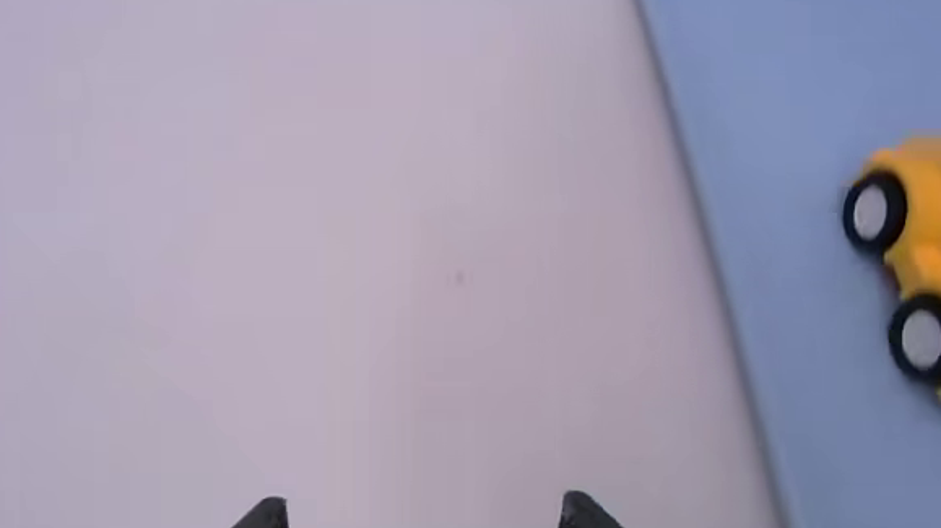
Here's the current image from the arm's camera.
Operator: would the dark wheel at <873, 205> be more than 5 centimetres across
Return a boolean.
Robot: false
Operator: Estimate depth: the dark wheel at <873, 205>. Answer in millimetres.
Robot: 219 millimetres
